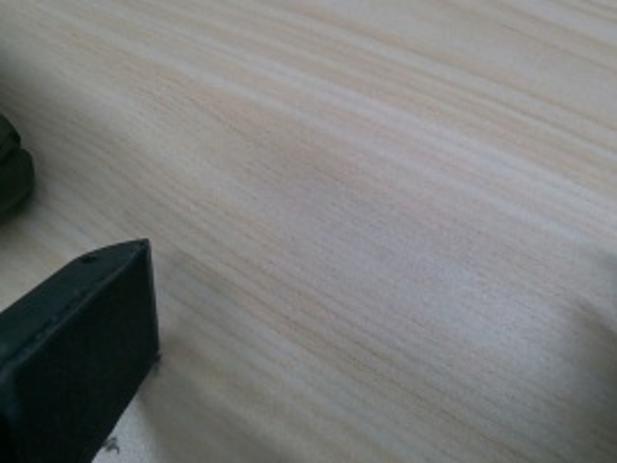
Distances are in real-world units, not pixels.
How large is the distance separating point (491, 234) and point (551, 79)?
0.166ft

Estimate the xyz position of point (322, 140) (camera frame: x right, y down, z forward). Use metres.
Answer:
(0.004, -0.023, 0.124)

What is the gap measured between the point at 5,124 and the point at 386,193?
88 millimetres

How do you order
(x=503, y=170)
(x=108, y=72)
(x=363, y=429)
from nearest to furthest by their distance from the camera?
1. (x=363, y=429)
2. (x=503, y=170)
3. (x=108, y=72)

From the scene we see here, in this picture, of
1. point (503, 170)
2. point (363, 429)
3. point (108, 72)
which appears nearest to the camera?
point (363, 429)

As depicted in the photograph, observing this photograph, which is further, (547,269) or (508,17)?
(508,17)

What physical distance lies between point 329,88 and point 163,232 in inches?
2.20

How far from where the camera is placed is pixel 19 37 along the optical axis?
0.145m

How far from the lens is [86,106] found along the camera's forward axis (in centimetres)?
13.3

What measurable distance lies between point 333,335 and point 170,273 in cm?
3.8

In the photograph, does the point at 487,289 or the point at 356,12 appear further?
the point at 356,12

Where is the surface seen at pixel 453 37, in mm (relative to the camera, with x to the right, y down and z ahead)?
(41, -54, 136)

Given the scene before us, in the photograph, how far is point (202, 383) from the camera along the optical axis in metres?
0.101

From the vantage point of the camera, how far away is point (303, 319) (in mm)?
105

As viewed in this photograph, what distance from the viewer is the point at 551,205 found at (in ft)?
0.369

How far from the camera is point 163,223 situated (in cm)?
11.7

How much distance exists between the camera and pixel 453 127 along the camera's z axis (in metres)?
0.123

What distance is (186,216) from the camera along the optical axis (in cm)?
11.8

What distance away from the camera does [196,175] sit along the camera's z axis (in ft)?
0.399

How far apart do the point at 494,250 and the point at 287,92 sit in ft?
0.216

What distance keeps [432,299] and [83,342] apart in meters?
0.068

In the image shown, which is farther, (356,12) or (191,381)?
(356,12)

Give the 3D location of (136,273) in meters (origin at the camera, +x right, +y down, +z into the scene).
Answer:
(-0.026, 0.007, 0.079)
